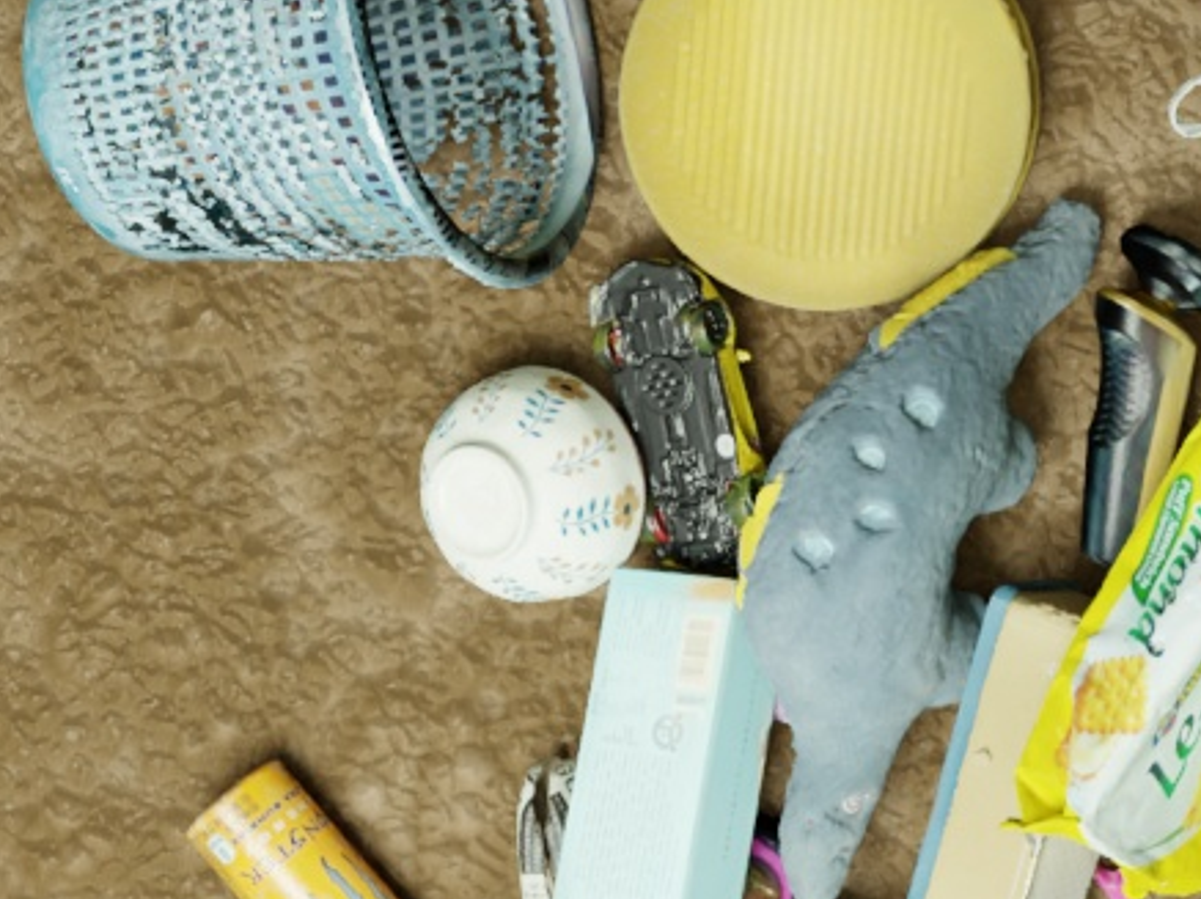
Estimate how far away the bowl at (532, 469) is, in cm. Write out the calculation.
Opposite edges: (532, 365), (532, 603)
True span ≈ 11.3 cm
Apparent span = 603 - 365 = 238 px
Focal length ≈ 2520 px
Distance = focal length × true span / apparent span = 2520 × 11.3 / 238 = 119.6 cm
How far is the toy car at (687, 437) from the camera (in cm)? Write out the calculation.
Opposite edges: (644, 260), (736, 574)
True span ≈ 15.6 cm
Apparent span = √((736 - 644)² + (574 - 260)²) = 327 px
Distance = focal length × true span / apparent span = 2520 × 15.6 / 327 = 120.2 cm
